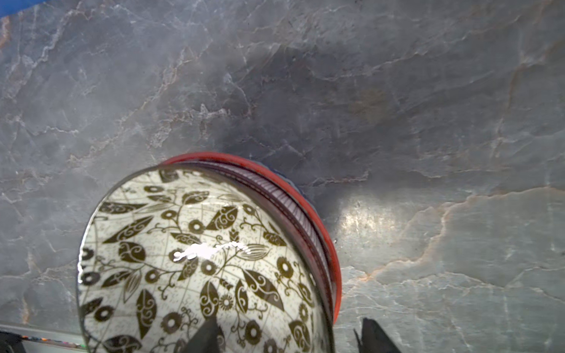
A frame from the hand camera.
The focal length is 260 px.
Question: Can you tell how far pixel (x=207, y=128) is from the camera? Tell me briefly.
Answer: The camera sees pixel (x=207, y=128) at a depth of 17.4 cm.

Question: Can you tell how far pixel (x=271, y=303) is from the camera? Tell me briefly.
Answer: The camera sees pixel (x=271, y=303) at a depth of 13.5 cm.

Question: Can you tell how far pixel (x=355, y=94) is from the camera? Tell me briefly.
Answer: The camera sees pixel (x=355, y=94) at a depth of 14.5 cm.

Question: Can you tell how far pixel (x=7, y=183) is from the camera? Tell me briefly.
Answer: The camera sees pixel (x=7, y=183) at a depth of 24.1 cm.

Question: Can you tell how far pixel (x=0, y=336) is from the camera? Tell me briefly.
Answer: The camera sees pixel (x=0, y=336) at a depth of 30.8 cm.

